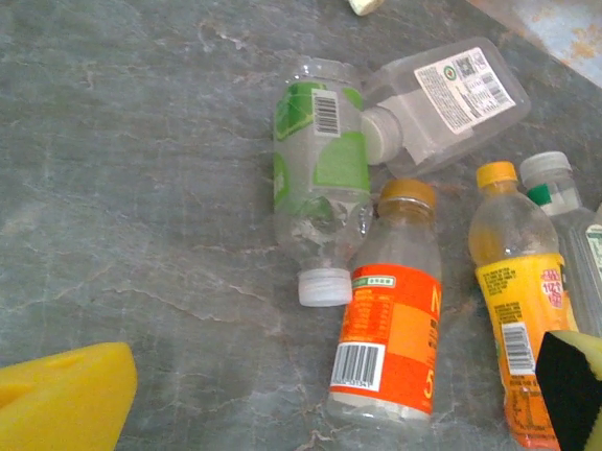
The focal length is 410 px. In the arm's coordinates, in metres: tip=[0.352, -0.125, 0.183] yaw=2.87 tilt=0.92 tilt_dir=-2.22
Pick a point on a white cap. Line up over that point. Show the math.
White cap: at (324, 286)
Spot straight below the gripper: (210, 362)
Offset right in the picture: about 0.054 m
Offset up in the picture: about 0.041 m
Picture right, in the arm's axes = (cos(yaw), sin(yaw)) = (cos(2.87), sin(2.87)) = (-0.963, 0.268)
Picture up, in the arm's axes = (-sin(yaw), cos(yaw)) = (-0.268, -0.963)
Move = offset right * picture right + offset up * picture up = 0.054 * (-0.963, 0.268) + 0.041 * (-0.268, -0.963) = (-0.063, -0.025) m
Target = tip + move = (0.352, -0.125) + (-0.063, -0.025) = (0.289, -0.150) m
Length of the move = sqrt((-0.063)^2 + (-0.025)^2) = 0.068 m
Lined up before moving (within 0.02 m)? 0.068 >= 0.02, so no
